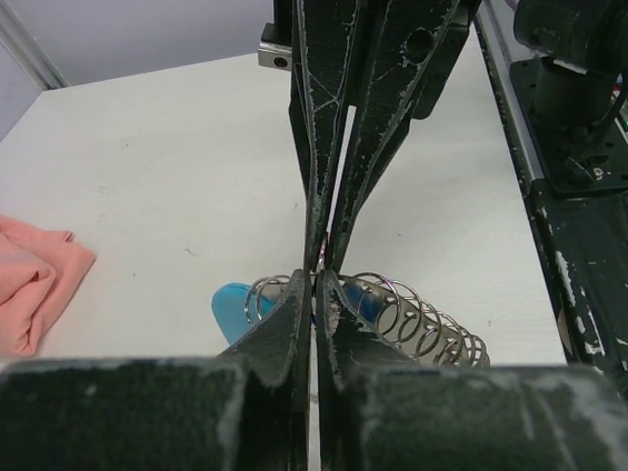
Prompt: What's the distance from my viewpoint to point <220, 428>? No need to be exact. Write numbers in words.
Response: Three centimetres.

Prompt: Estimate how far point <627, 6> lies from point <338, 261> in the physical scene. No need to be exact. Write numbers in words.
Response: Thirty centimetres.

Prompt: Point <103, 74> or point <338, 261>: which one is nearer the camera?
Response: Point <338, 261>.

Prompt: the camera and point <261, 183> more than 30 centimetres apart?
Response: Yes.

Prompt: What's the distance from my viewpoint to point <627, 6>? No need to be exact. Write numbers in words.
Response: Twenty-nine centimetres.

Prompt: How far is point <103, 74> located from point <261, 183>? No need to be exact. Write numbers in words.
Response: Fifty-one centimetres.

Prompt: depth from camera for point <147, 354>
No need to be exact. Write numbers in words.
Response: Thirty-six centimetres.

